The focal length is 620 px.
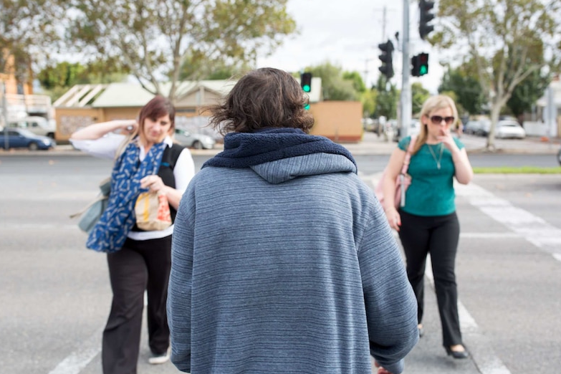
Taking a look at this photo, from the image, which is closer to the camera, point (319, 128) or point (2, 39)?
point (2, 39)

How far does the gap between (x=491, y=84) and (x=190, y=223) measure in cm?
3096

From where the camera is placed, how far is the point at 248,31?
28.8 m

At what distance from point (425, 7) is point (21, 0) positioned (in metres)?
22.1

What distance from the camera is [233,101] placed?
1.87 metres

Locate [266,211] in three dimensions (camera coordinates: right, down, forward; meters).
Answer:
(-0.04, 0.07, 1.72)

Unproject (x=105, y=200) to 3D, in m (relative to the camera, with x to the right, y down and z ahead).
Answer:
(-1.14, 0.09, 4.01)

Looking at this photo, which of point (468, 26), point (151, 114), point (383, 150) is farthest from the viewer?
point (383, 150)

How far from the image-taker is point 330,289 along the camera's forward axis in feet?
5.68

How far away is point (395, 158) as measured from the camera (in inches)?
176

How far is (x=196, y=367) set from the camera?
1.84 meters

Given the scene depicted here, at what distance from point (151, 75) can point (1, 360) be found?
2655 cm

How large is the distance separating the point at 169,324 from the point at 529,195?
39.0ft

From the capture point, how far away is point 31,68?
33.3 metres

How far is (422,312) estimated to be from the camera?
4646 millimetres

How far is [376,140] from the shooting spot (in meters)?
47.4

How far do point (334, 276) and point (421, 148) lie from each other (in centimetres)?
288

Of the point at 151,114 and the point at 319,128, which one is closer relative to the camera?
the point at 151,114

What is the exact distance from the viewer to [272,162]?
173 centimetres

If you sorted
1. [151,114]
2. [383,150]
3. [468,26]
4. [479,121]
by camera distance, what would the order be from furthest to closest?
1. [479,121]
2. [383,150]
3. [468,26]
4. [151,114]

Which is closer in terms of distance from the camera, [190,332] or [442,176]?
[190,332]

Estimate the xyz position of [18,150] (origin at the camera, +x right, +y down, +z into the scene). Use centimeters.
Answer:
(-1559, -216, 3671)

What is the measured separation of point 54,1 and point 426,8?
20.7 meters
